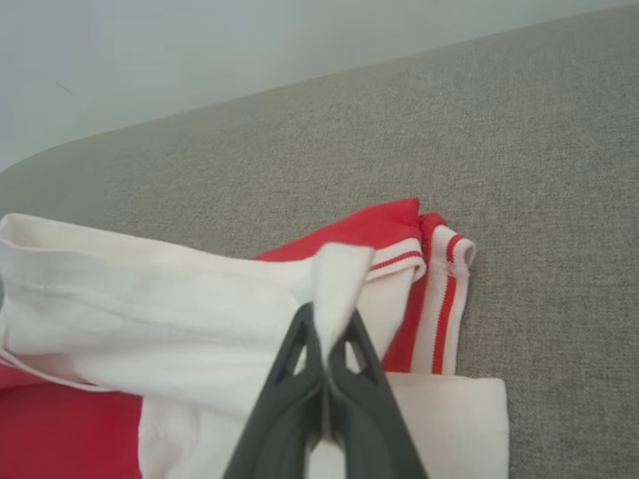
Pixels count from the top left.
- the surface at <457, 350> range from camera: 14.0 centimetres.
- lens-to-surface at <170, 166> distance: 29.4 centimetres.
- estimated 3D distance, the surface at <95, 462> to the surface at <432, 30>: 38.8 centimetres.
